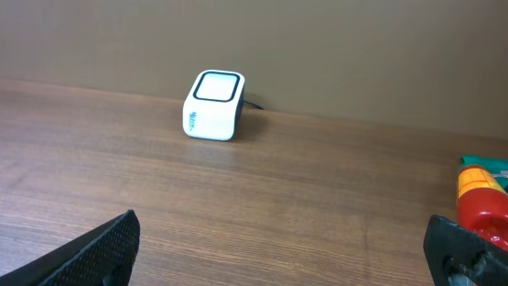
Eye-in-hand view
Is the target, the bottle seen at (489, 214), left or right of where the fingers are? Right, that's it.
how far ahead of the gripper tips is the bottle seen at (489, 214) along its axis Close to 0.172 meters.
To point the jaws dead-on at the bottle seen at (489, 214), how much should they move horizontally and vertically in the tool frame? Go 0.218 meters to the right and 0.148 meters down.
